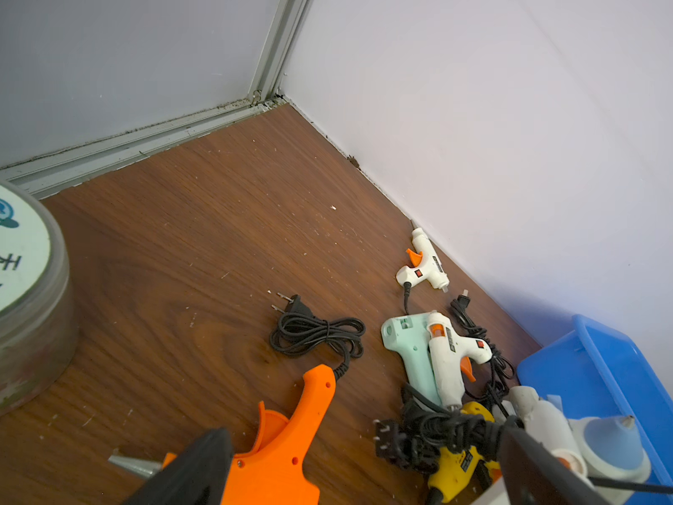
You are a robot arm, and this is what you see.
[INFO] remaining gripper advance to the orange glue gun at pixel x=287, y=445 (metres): 0.065
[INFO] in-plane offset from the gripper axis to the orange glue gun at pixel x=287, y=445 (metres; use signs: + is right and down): (-0.051, 0.104)
